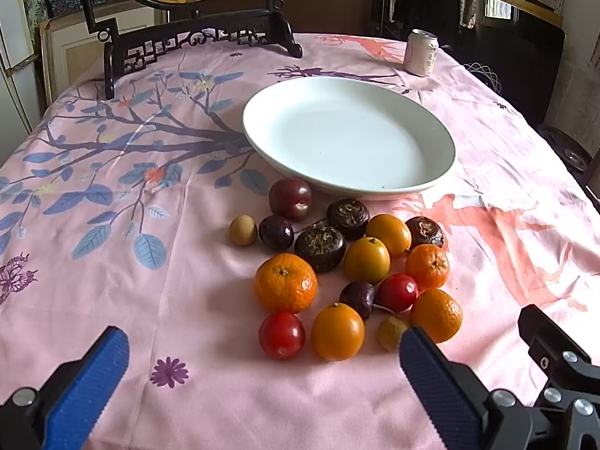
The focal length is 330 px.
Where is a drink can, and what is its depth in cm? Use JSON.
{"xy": [422, 45], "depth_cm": 51.1}
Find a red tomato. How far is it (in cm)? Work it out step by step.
Pixel: (282, 332)
Edge pixels: (265, 319), (298, 352)
Apparent span = √((298 − 265)² + (352 − 319)²) = 47 px
Physical span ≈ 3.0 cm
Depth = focal length × physical span ÷ apparent span = 330 × 3.0 ÷ 47 = 21.1 cm
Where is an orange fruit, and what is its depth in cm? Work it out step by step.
Pixel: (284, 281)
Edge pixels: (254, 283), (316, 283)
Apparent span = 316 − 254 = 62 px
Physical span ≈ 4.4 cm
Depth = focal length × physical span ÷ apparent span = 330 × 4.4 ÷ 62 = 23.4 cm
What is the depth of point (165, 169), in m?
0.355
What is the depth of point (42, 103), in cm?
127.3
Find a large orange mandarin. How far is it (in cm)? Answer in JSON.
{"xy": [428, 267], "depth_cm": 23.2}
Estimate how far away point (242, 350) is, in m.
0.218
